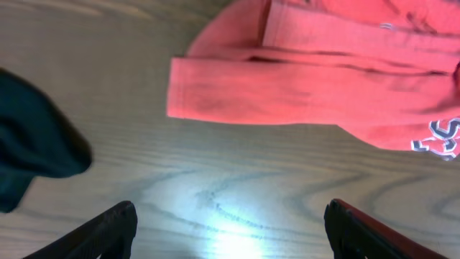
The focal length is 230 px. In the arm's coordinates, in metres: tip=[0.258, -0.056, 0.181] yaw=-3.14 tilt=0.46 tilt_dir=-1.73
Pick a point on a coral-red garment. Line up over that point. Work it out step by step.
Coral-red garment: at (291, 62)
Spot straight below the gripper: (217, 157)
Gap right in the picture ≈ 0.084 m
Gap up in the picture ≈ 0.114 m
Picture right, in the arm's axes = (cos(yaw), sin(yaw)) = (cos(-3.14), sin(-3.14)) = (-1.000, -0.002)
Picture up, in the arm's axes = (-sin(yaw), cos(yaw)) = (0.002, -1.000)
Move = gap right × picture right + gap up × picture up = 0.084 × (-1.000, -0.002) + 0.114 × (0.002, -1.000) = (-0.084, -0.114) m
New position = tip + move = (0.258, -0.056) + (-0.084, -0.114) = (0.174, -0.170) m
Length of the move = √((-0.084)² + (-0.114)²) = 0.142 m
Lined up already (within 0.02 m)? 0.142 ≥ 0.02, so no
